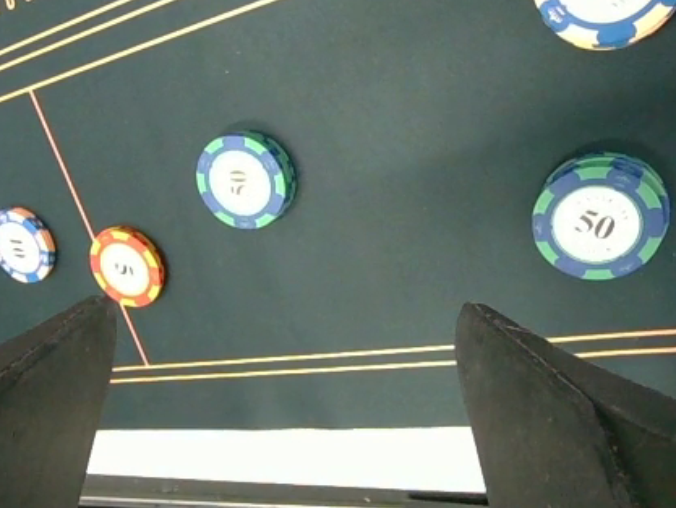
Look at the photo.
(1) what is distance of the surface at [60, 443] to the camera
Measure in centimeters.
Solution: 11.1 cm
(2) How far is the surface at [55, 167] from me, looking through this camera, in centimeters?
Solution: 29.7 cm
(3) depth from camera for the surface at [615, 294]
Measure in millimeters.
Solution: 235 mm
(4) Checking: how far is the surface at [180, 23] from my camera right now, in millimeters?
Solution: 245 mm
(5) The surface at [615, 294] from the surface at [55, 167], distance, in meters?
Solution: 0.249 m
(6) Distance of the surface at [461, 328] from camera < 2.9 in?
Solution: No
